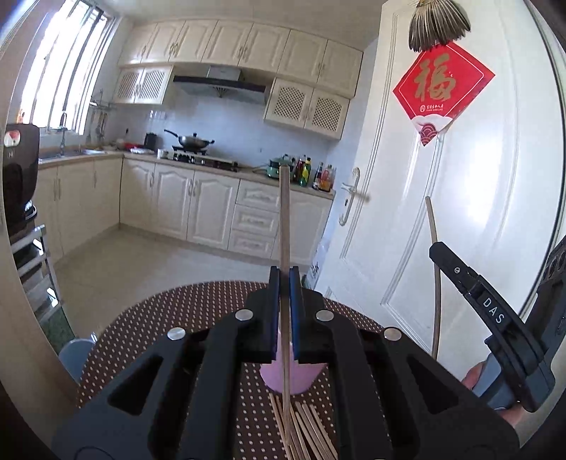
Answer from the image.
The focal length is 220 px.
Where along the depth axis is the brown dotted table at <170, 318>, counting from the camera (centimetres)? Looks like 30.0 centimetres.
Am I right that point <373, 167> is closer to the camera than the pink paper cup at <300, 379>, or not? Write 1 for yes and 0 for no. 0
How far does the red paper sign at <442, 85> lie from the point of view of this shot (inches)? Looks like 16.4 inches.
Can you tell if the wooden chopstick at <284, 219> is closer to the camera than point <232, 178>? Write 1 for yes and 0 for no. 1
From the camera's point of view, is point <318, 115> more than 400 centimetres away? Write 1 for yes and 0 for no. 0
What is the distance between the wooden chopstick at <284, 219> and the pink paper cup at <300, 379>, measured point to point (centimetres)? I'd say 20.8 centimetres.
